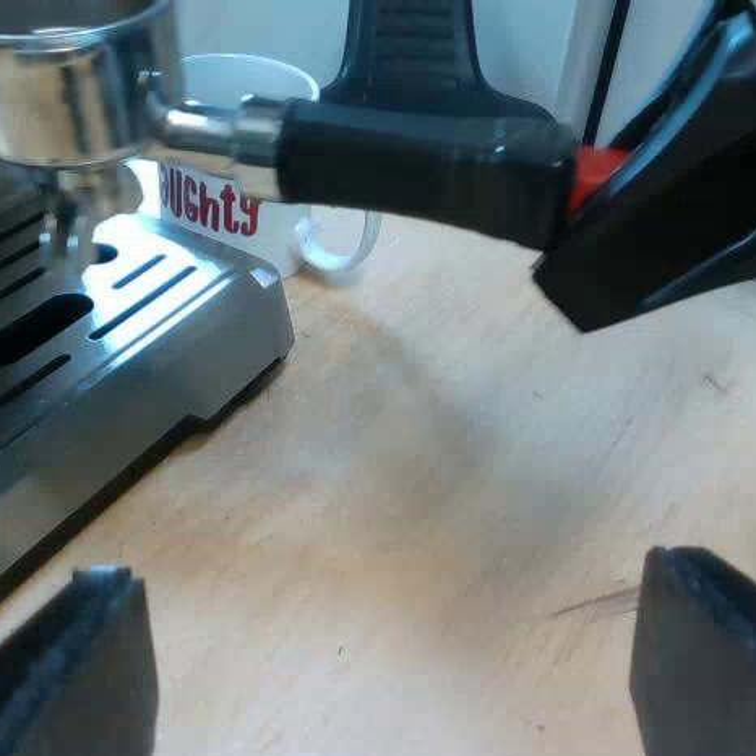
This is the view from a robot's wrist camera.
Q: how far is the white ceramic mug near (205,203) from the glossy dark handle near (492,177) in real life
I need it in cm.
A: About 28.6 cm
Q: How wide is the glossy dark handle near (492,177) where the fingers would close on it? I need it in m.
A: About 0.024 m
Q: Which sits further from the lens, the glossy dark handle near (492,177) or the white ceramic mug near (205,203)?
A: The white ceramic mug
